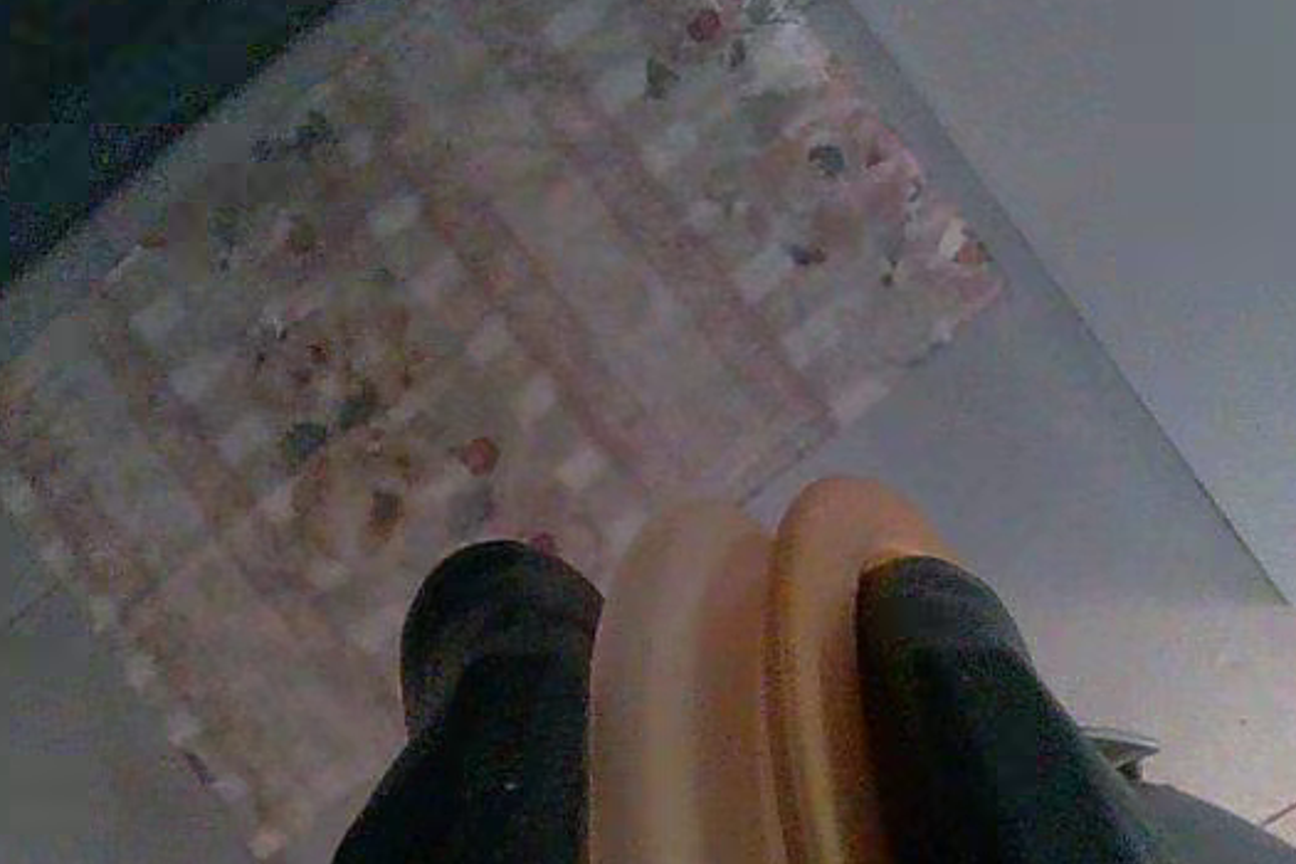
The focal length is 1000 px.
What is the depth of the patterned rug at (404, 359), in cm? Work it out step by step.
True size ~ 63.6 cm
Edges: (87, 598), (823, 45)
Size in the image = sqrt((823 - 87)**2 + (598 - 45)**2) = 921 px
Distance from the camera = focal length * true size / size in the image = 1000 * 63.6 / 921 = 69.1 cm
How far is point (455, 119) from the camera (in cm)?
66.4
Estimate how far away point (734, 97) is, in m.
0.64
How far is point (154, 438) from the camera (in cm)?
70.3
